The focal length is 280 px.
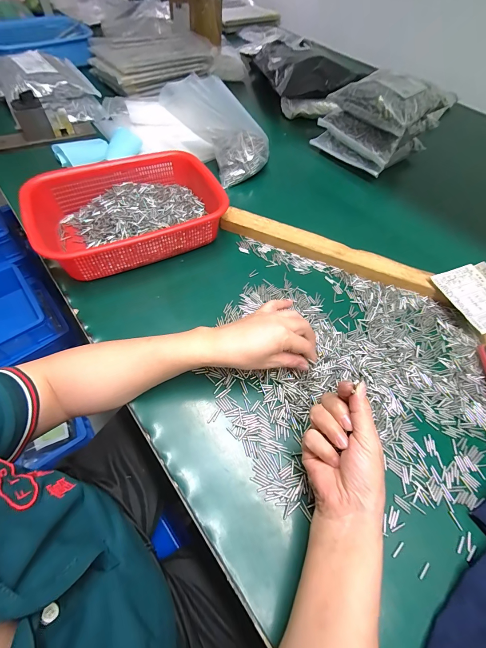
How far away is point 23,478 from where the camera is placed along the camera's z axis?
22.9cm

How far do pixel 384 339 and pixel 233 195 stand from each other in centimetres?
43.2

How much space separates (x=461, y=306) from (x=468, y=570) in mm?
319

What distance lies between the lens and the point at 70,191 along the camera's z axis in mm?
484

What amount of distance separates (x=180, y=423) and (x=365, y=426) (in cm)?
20.4

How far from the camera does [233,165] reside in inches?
22.87

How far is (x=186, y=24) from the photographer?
860 millimetres

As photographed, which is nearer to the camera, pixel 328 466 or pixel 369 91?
pixel 328 466

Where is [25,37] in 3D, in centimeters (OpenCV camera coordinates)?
(-61.6, -81.1, 80.4)

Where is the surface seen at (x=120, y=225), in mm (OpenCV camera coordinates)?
(-200, -161, 463)

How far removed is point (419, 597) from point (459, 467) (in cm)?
13.8

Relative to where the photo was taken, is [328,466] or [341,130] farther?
[341,130]

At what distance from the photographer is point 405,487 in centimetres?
31.3

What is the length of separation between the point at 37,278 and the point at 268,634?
1245mm

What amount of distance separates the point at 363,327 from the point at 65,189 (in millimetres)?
535

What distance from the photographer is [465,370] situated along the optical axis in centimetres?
38.9

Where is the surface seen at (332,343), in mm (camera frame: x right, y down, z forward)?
(125, 27, 399)

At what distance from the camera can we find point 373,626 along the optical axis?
0.21 m

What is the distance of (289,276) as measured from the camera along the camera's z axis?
18.46 inches

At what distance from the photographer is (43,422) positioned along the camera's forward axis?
309 mm

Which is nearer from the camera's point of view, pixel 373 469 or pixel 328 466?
pixel 373 469

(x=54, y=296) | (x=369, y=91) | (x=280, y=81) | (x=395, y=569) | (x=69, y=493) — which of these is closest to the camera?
(x=69, y=493)

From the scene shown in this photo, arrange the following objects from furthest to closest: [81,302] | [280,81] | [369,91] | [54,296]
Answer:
[54,296]
[280,81]
[369,91]
[81,302]
